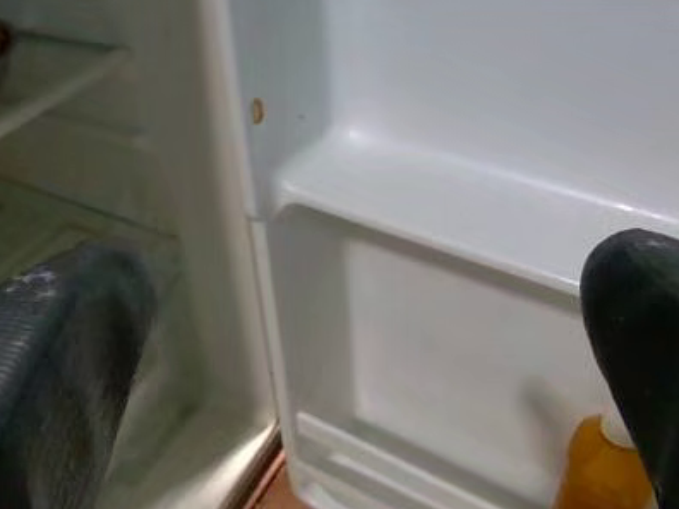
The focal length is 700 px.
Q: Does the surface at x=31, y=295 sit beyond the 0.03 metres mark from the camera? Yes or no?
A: yes
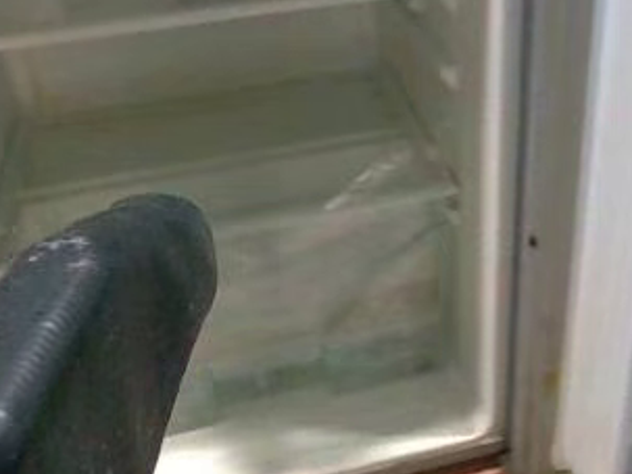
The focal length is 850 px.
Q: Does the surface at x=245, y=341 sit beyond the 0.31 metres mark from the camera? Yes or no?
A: yes
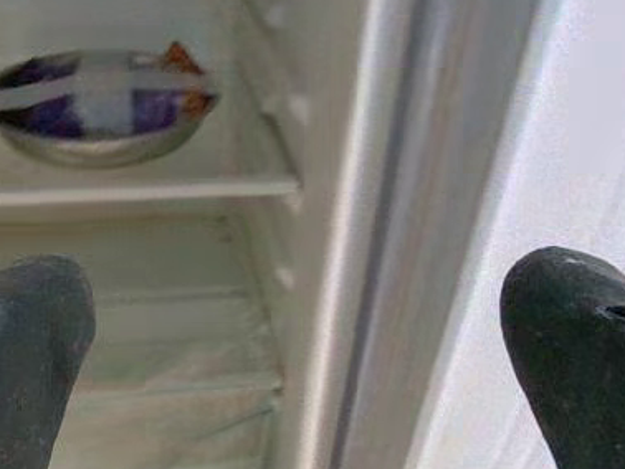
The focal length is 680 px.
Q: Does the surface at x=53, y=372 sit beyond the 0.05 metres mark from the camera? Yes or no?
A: yes
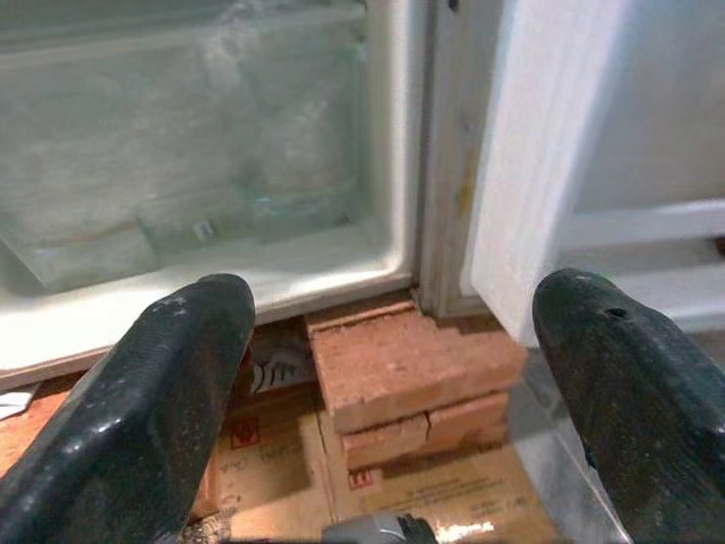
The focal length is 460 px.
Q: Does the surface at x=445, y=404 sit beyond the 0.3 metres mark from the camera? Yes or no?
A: yes
